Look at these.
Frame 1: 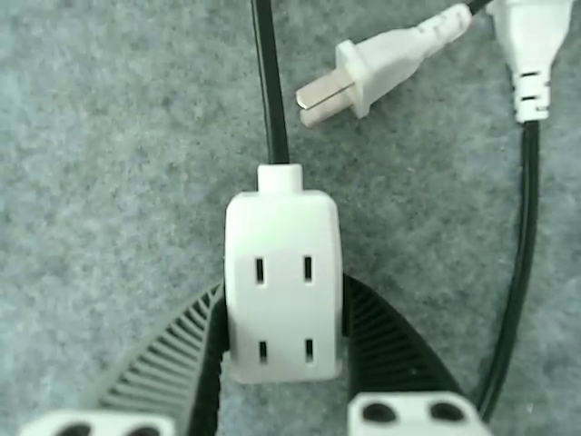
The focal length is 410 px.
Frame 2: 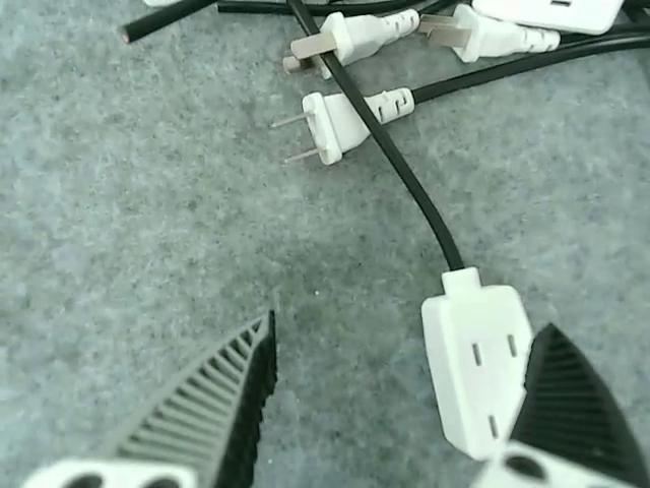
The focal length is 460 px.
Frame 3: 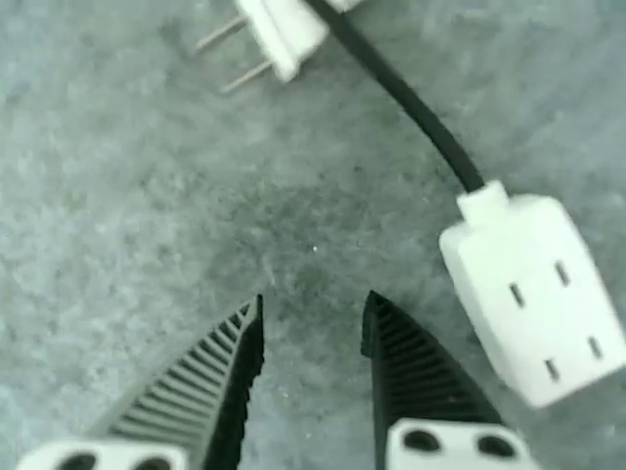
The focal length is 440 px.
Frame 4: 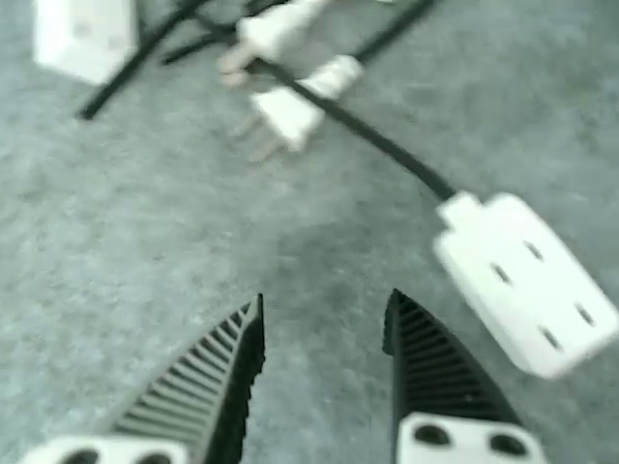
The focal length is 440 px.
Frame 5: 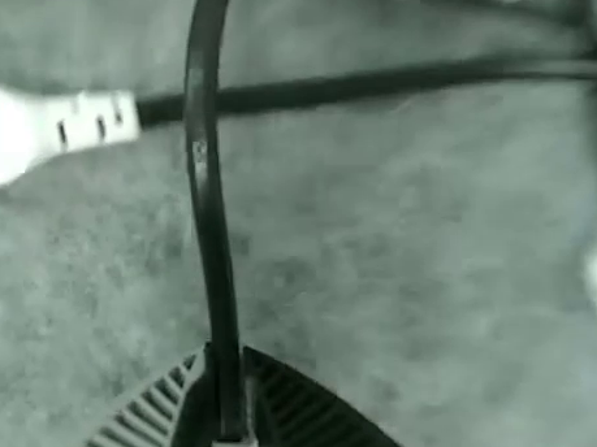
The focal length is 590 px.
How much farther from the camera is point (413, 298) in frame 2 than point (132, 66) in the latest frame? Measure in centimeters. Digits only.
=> 6.0
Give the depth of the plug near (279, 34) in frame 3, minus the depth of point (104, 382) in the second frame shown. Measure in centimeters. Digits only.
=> -2.8
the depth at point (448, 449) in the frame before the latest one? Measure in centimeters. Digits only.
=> 6.0
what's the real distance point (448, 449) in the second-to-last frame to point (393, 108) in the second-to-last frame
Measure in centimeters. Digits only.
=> 9.3
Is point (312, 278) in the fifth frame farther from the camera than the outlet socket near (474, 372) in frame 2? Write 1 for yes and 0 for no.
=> 0
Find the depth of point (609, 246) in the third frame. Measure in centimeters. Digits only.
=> 13.2
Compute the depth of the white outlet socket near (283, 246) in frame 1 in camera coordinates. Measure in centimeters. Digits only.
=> 9.1
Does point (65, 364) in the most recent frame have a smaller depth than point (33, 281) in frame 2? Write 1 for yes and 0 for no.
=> 1
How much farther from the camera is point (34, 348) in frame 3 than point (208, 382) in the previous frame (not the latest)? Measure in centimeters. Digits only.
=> 6.3
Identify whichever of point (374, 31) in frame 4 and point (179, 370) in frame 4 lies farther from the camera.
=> point (374, 31) in frame 4
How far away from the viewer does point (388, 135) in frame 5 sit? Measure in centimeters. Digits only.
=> 10.3
